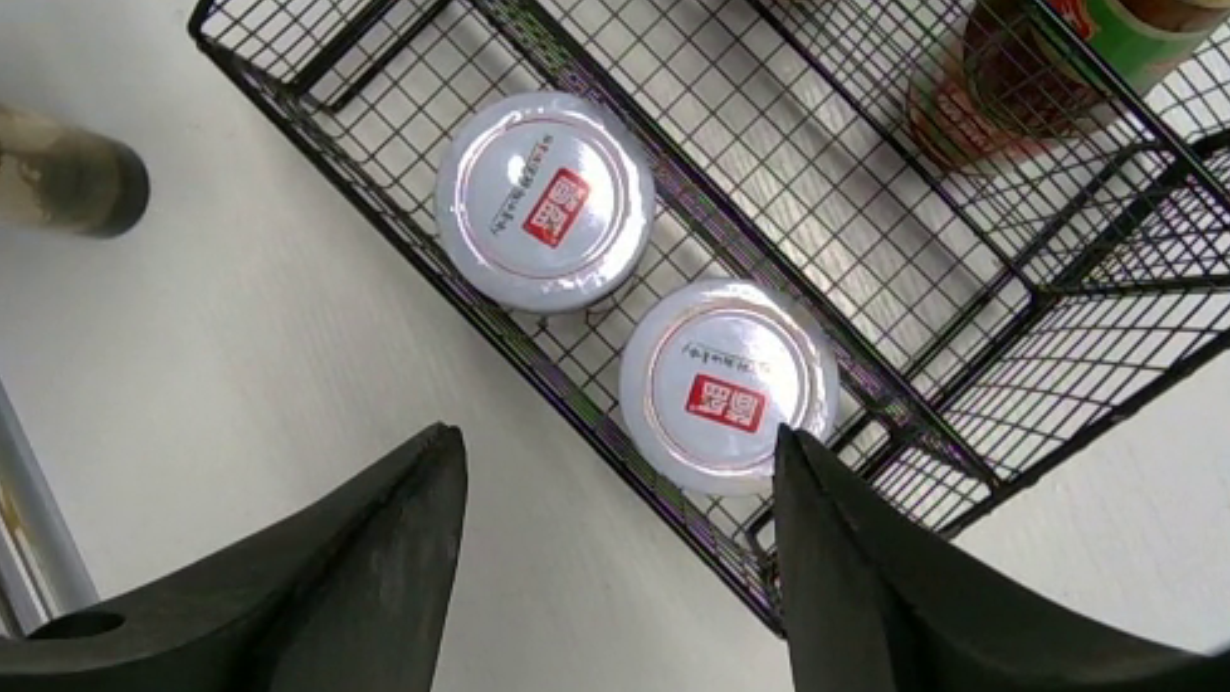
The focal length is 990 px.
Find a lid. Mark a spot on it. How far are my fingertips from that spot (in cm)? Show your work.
Where the fingertips would meet: pixel (617, 449), depth ≈ 14.9 cm
Lid: pixel (723, 363), depth ≈ 27.1 cm
Ahead = object depth - fingertip depth = 27.1 - 14.9 = 12.2 cm
Right of the fingertips ≈ 2.4 cm
Down from the fingertips ≈ -1.0 cm
Distance = √(ahead² + right² + down²) = √(12.2² + 2.4² + (-1.0)²) = 12.5 cm
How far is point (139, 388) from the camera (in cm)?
40.6
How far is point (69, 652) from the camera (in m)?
0.064
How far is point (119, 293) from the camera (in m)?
0.406
